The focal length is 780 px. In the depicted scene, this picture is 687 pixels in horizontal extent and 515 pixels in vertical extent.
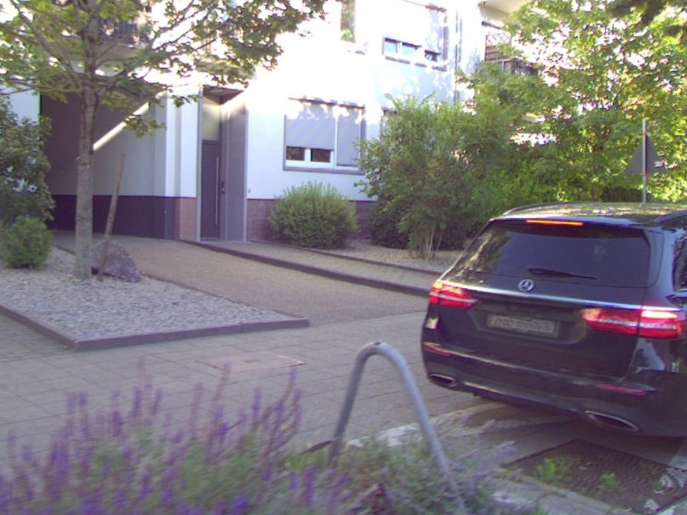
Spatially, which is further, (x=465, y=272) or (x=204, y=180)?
(x=204, y=180)

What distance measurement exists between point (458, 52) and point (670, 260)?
19.3m

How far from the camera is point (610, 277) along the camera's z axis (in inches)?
179

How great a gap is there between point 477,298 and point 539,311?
1.46 feet

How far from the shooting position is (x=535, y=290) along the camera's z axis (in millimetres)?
4779

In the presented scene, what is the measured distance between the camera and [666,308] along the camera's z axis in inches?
173

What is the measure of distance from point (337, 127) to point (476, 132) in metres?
5.65

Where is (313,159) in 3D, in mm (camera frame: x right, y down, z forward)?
(-747, -2329, 19141)

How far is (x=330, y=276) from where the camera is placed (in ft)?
42.3

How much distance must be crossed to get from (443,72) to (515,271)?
18317 millimetres

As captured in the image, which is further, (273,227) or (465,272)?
(273,227)

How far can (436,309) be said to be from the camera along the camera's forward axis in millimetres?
5203

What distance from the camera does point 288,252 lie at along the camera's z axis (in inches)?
604

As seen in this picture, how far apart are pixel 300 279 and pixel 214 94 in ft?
23.3

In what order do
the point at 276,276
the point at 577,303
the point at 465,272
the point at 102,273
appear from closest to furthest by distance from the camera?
the point at 577,303, the point at 465,272, the point at 102,273, the point at 276,276

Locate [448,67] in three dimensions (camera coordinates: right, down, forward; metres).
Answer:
(2.95, -5.23, 22.51)

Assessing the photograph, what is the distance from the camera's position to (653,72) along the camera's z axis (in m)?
17.9

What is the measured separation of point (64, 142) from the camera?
63.7 feet

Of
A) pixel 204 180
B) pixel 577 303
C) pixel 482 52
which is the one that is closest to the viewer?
pixel 577 303

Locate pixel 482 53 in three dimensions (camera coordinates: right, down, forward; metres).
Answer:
(4.03, -5.77, 23.31)

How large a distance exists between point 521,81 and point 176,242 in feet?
31.9

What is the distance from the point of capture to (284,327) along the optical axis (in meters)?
8.47

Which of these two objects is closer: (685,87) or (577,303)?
(577,303)
